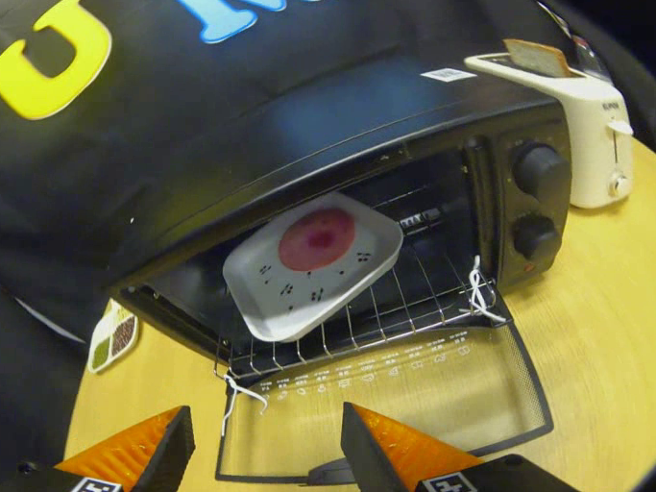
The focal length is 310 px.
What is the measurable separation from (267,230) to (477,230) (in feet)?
0.740

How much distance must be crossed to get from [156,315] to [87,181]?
45.0 cm

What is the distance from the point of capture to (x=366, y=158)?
13.5 centimetres

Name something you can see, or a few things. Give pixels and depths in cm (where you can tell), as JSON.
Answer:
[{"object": "lowered glass door", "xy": [387, 399]}, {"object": "white toaster", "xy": [593, 139]}, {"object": "toaster oven", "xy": [339, 139], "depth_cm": 15.7}, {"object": "wooden table", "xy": [618, 335]}]

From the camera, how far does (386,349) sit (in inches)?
10.15

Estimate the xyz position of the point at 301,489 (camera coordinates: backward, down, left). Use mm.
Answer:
(-160, 206, 9)

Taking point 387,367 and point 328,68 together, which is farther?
point 328,68

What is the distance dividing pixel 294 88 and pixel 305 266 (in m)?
0.383

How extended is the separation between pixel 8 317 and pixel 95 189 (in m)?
0.368

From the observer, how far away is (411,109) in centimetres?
15.8

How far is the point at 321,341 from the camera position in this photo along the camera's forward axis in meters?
0.245

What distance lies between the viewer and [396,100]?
0.180 m

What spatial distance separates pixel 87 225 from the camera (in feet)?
1.573

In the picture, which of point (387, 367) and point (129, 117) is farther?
point (129, 117)

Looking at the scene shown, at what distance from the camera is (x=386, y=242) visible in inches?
10.17

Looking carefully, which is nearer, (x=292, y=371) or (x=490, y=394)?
(x=490, y=394)

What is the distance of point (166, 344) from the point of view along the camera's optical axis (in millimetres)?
386

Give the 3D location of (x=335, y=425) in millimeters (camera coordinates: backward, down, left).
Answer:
(-207, 161, -13)
